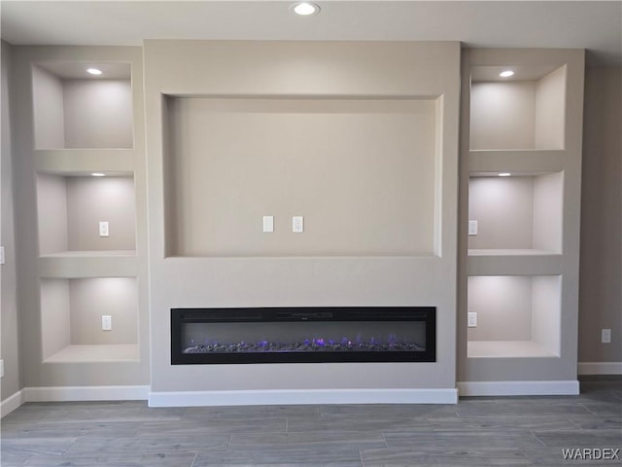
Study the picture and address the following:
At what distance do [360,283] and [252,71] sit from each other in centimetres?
170

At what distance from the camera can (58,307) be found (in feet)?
9.89

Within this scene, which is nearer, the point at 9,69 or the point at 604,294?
the point at 9,69

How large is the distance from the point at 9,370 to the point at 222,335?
59.1 inches

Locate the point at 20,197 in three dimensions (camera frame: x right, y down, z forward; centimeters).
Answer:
(-211, -26, 276)

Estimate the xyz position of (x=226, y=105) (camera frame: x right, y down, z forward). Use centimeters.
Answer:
(-62, -95, 282)

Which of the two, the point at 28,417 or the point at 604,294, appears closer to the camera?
the point at 28,417

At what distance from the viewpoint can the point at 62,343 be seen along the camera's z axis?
308cm

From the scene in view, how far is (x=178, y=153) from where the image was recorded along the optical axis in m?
2.83

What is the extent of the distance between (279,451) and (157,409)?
105 centimetres

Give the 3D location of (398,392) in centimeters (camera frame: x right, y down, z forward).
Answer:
(65, 117, 279)

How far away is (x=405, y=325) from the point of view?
2.85 m

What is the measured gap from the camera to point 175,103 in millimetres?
2809

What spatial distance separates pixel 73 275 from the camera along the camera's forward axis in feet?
9.21

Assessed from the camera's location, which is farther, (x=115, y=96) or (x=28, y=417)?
(x=115, y=96)

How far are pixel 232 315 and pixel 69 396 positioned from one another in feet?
4.54

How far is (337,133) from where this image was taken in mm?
2857

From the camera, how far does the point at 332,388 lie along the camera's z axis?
2.80m

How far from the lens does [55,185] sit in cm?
299

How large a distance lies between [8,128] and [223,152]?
1.51m

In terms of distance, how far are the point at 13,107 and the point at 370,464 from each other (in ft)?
11.0
